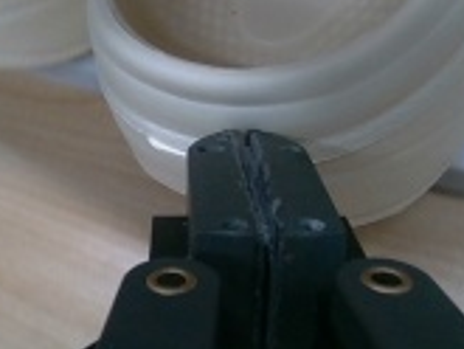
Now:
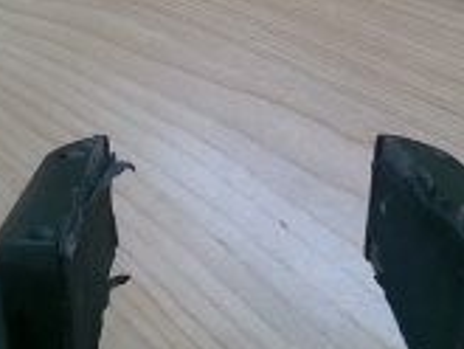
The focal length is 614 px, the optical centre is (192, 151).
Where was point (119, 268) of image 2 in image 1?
out of view
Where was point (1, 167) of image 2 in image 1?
out of view
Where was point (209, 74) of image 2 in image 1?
out of view
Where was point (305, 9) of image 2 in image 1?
hidden
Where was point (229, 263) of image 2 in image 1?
out of view
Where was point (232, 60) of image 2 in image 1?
out of view
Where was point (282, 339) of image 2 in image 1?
out of view
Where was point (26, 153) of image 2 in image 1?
out of view
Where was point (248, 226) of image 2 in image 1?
out of view
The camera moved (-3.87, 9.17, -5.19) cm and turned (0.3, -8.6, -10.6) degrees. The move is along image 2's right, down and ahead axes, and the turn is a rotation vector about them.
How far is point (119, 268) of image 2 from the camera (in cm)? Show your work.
Match in image 1: out of view, so can't triangulate
Depth ≈ 17.6 cm
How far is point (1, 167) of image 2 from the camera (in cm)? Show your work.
Match in image 1: out of view, so can't triangulate
Depth ≈ 20.9 cm
